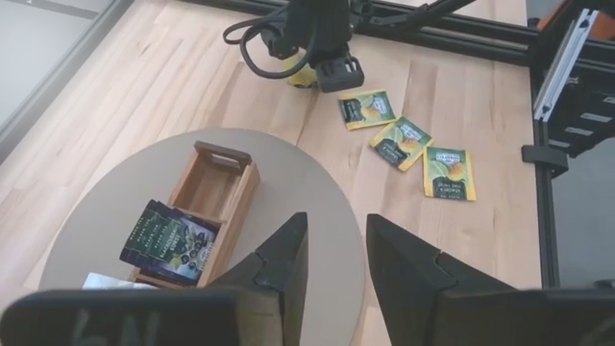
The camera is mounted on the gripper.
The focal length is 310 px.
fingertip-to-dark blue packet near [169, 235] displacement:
left 159 millimeters / down 116 millimeters / forward 189 millimeters
